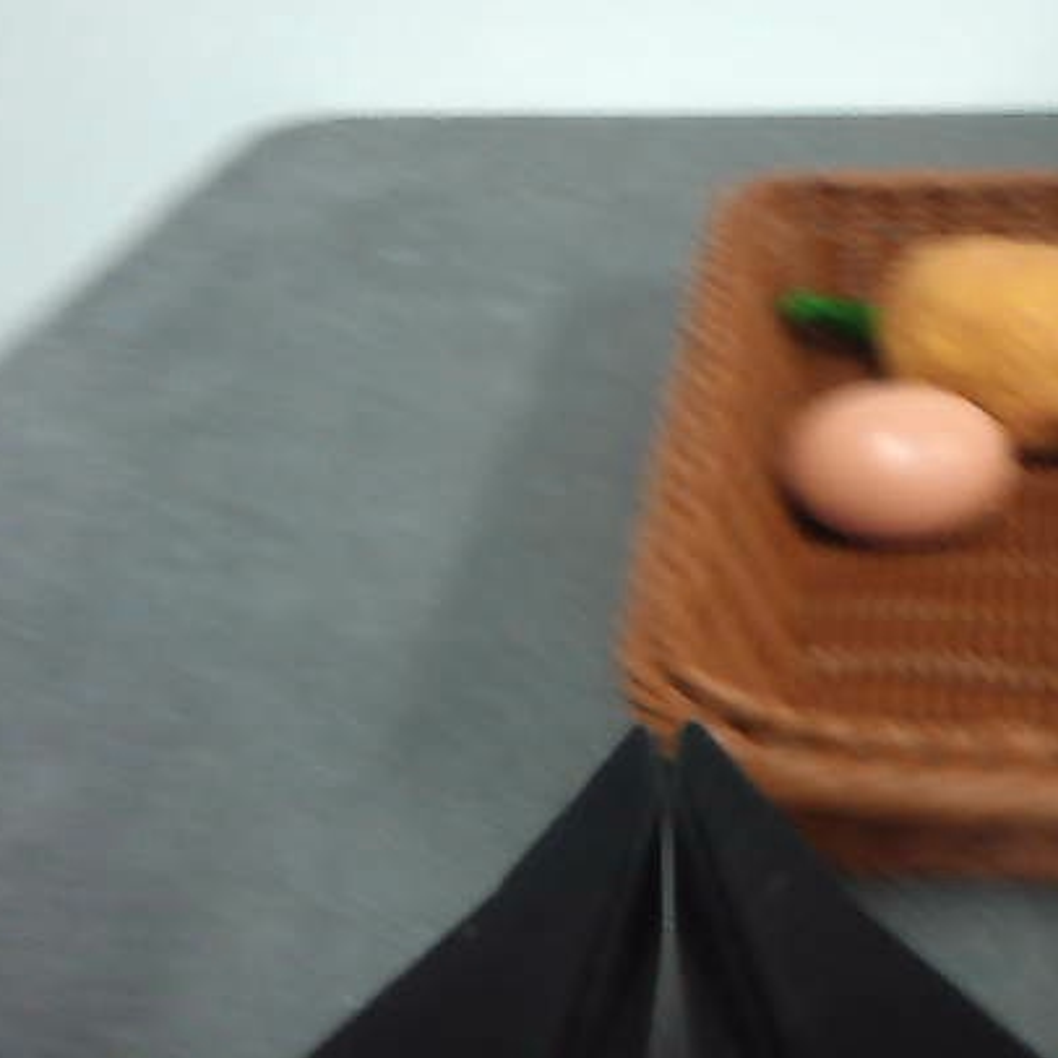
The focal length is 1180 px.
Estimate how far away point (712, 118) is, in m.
0.705
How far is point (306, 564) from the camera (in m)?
0.346
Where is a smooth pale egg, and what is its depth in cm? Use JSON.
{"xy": [895, 462], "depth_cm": 30.9}
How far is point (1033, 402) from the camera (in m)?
0.335
